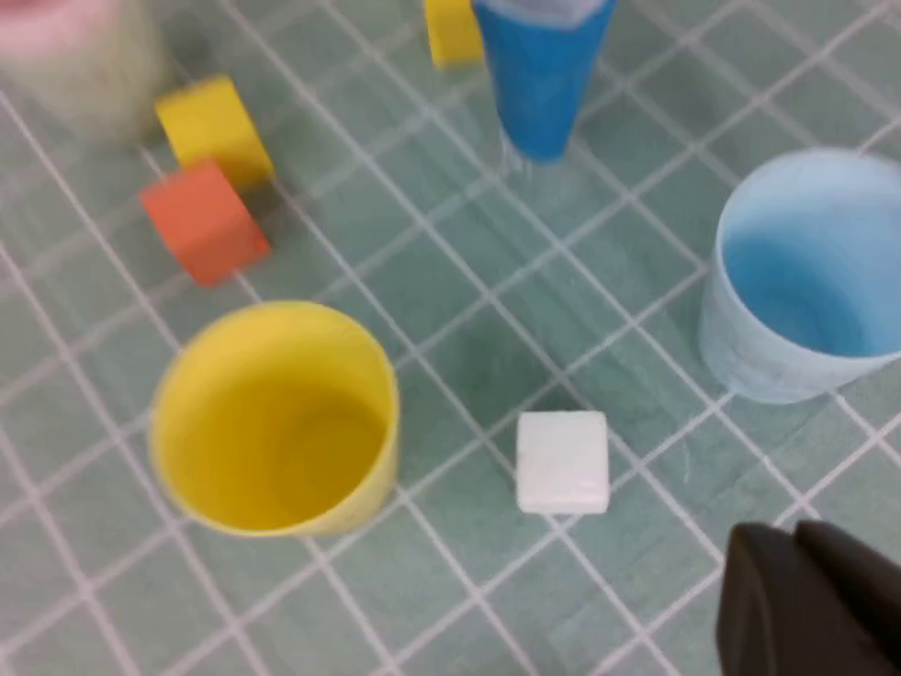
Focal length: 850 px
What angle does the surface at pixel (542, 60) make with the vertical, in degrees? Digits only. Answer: 10
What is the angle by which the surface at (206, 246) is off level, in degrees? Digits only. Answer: 89
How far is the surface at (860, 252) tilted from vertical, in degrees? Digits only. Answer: 10
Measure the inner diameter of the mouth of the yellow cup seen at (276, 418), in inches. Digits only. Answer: 3
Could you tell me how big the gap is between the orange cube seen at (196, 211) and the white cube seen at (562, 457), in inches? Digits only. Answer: 6
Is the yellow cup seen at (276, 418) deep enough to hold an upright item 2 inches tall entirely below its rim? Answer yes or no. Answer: yes
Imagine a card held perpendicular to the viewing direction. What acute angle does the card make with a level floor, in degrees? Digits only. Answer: 23
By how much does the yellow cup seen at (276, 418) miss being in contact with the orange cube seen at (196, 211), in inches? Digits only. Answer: 3
